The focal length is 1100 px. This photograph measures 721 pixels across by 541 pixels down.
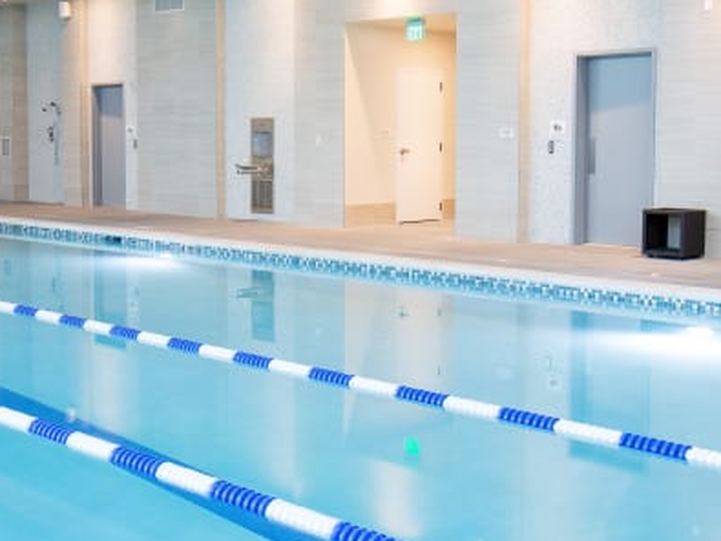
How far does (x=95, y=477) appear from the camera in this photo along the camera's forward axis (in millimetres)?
4160

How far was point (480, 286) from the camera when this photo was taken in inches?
341

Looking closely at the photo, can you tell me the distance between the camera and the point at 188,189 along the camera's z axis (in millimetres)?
14020

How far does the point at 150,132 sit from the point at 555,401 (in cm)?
1011

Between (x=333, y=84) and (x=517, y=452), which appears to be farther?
(x=333, y=84)

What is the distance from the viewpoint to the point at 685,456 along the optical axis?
4.27 meters

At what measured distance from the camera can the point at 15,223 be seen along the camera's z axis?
13163mm

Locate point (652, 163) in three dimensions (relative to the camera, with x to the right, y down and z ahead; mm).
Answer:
(2602, -966, 10056)

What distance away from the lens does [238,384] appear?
5594mm

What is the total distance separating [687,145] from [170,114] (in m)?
6.96

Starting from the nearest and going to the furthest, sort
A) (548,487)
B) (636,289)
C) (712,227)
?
(548,487)
(636,289)
(712,227)

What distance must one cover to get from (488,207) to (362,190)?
2.03 m

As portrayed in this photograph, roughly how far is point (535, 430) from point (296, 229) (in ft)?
24.8

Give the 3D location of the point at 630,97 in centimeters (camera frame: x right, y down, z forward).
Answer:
(242, -157, 1009)

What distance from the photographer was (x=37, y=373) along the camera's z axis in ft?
18.9

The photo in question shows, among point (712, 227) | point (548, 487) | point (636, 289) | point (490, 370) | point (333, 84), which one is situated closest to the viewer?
point (548, 487)

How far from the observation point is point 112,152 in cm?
1558

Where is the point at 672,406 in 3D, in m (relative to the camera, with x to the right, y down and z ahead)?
(1.43, 0.62, 5.23)

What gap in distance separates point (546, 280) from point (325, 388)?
3.12m

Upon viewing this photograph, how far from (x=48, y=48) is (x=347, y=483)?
13.5 meters

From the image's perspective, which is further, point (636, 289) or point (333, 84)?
point (333, 84)

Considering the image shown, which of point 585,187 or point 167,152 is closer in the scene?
point 585,187

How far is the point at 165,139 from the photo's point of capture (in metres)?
14.2
